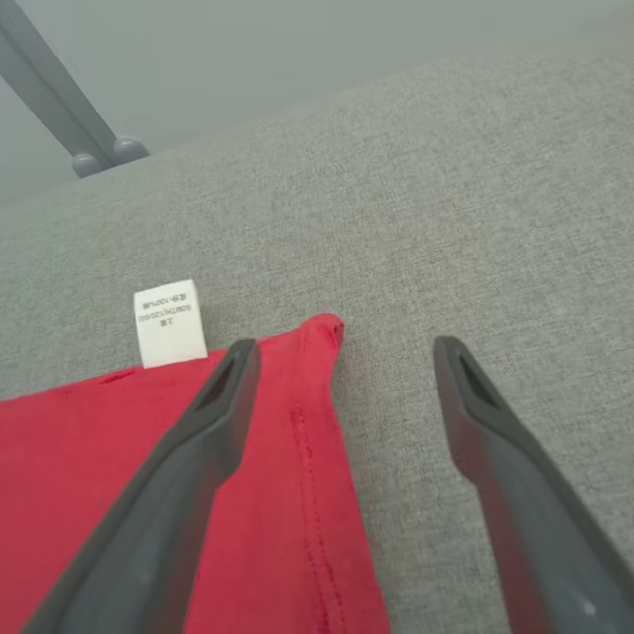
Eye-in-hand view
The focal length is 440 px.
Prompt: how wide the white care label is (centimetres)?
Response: 2.7 cm

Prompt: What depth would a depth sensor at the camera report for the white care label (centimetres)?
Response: 18.1 cm

